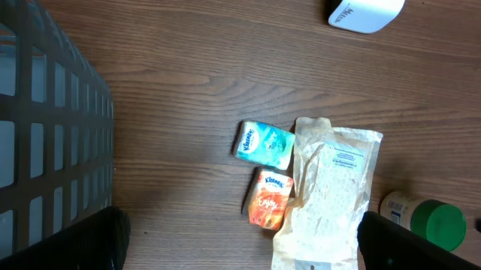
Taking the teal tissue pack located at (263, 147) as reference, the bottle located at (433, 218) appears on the right side in the photo.
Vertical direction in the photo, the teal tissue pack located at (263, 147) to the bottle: down.
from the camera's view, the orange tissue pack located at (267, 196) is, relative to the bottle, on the left.
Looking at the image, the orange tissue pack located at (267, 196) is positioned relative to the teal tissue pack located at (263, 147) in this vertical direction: down.
